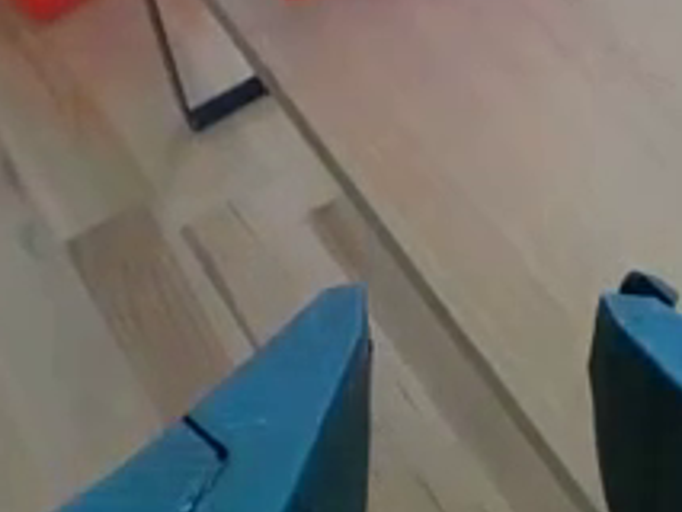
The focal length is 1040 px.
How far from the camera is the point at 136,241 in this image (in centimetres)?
44.4

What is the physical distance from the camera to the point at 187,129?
46.9 centimetres

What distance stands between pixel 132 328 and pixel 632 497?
1.155 feet

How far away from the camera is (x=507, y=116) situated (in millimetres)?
292

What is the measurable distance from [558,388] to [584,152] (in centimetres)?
6.9

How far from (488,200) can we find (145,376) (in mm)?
191

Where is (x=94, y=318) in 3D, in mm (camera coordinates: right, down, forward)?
(-99, 24, 429)

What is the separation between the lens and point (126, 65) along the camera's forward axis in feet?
1.59

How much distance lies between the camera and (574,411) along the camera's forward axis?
25.4 cm

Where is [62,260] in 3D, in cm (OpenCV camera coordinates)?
(-11.6, 0.1, 44.1)

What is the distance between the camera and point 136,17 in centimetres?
49.9

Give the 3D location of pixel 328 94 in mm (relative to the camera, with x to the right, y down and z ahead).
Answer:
(-3, -47, 296)

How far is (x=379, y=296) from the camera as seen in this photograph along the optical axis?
431 mm

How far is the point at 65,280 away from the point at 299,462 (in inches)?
15.16

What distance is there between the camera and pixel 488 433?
0.41 metres

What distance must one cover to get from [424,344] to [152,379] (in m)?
0.11

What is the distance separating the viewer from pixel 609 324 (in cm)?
9.7

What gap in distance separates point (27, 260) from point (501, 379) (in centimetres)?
25.2
